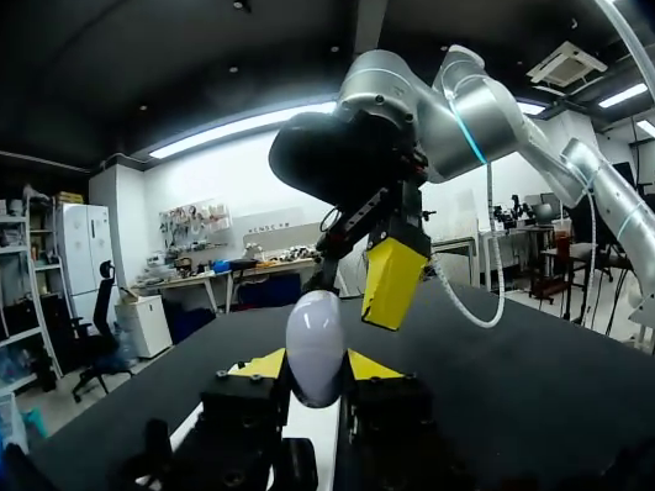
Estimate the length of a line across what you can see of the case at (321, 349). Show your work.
Real span ≈ 2.6 cm
Edges: (285, 349), (344, 349)
Span in the image = 344 - 285 = 59 px
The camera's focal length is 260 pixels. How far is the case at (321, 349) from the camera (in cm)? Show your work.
Depth = focal length * real span / span in the image = 260 * 2.6 / 59 = 11.5 cm
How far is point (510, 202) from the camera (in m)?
2.823
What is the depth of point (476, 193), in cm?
288.3
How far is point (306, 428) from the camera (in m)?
0.197
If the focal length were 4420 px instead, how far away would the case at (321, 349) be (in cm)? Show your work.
Depth = focal length * real span / span in the image = 4420 * 2.6 / 59 = 194.8 cm
